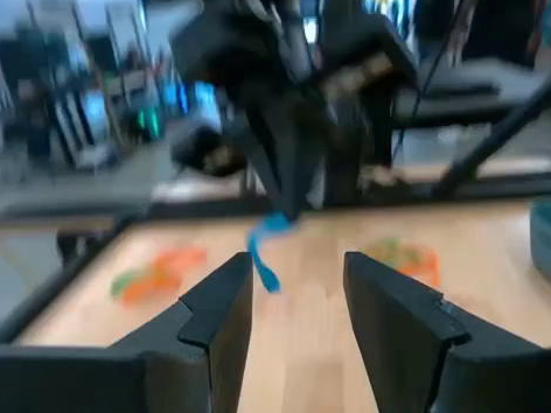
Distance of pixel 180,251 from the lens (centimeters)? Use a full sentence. The camera depth at pixel 180,251 is 53.6 cm.
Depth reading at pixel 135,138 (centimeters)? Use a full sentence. The distance between the lens and pixel 135,138 is 426.1 cm.
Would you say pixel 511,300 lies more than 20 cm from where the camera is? Yes.
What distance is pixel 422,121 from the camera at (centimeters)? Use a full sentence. From where the picture was taken, pixel 422,121 is about 84.9 cm away.
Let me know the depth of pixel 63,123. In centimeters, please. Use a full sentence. The depth of pixel 63,123 is 384.7 cm.
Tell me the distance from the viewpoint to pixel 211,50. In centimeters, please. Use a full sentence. Seen from the camera, pixel 211,50 lies at a depth of 22.3 cm.
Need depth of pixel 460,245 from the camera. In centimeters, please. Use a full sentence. From where the picture was taken, pixel 460,245 is about 45.5 cm away.
